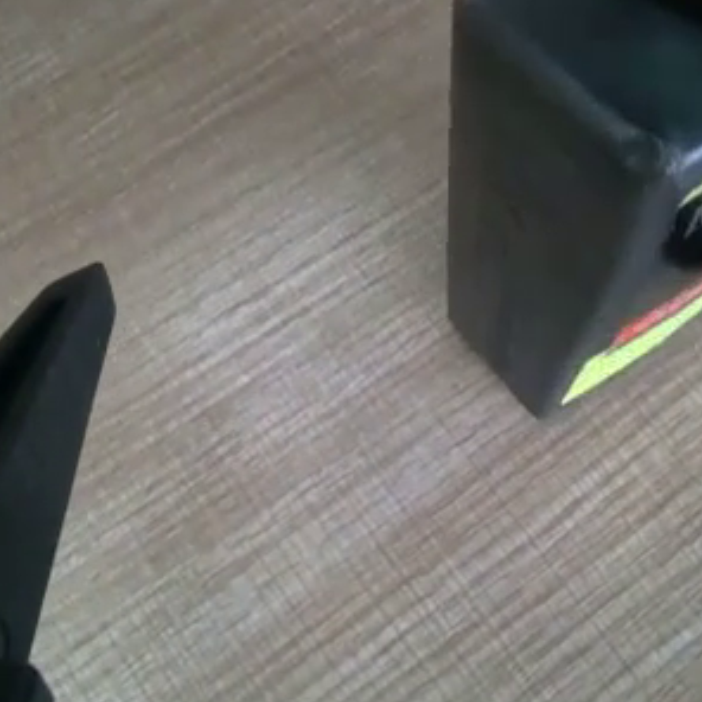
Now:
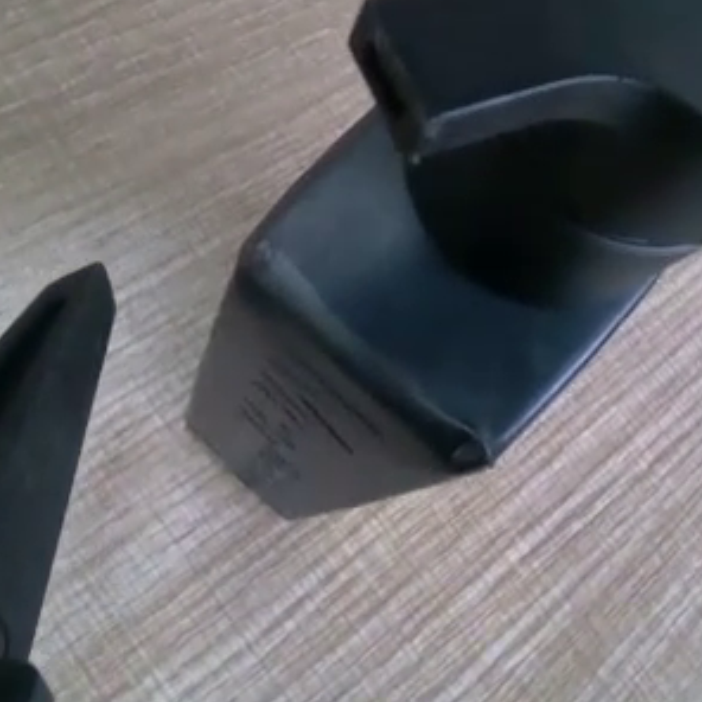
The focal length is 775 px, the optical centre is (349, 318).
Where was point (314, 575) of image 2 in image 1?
[590, 478]
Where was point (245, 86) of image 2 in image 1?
hidden
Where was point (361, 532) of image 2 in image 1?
[636, 438]
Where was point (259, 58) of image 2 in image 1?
out of view
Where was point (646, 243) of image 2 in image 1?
moved
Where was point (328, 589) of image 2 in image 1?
[605, 491]
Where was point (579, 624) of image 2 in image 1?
out of view
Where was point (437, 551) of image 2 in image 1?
out of view
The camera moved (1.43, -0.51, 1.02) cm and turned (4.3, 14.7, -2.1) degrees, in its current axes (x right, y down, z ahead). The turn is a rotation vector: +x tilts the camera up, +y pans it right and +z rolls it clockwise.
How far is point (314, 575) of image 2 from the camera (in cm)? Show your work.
In image 1: (590, 478)
Lens distortion: small
With the camera's turn undone = (590, 478) rotated by (-4.3, -14.7, 2.1) degrees = (379, 537)
Disparity in x = 379 − 314 = 65 px
Pixels from centre = 379 − 349 = 30 px
Depth = (focal length × move right − pixels from centre × move ahead) ÷ disparity = (775 × 1.43 − 30 × 1.02) ÷ 65 = (1108.25 − 30.6) ÷ 65 = 1077.65 ÷ 65 = 16.6 cm
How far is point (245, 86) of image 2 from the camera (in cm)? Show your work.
In image 1: hidden, so can't triangulate
Estimated depth ≈ 18.8 cm
